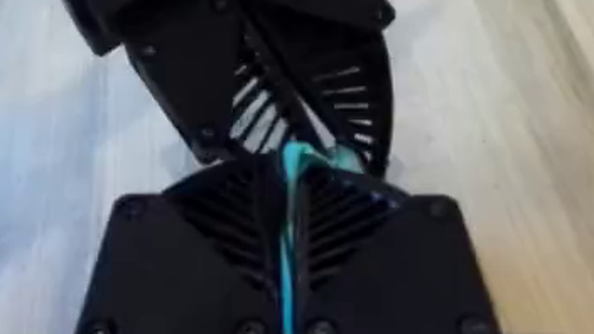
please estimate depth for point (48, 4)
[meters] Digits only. 0.411
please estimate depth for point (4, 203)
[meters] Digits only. 0.334
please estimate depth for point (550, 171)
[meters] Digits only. 0.311
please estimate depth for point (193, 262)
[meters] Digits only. 0.131
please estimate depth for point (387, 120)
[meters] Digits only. 0.228
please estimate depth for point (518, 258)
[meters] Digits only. 0.291
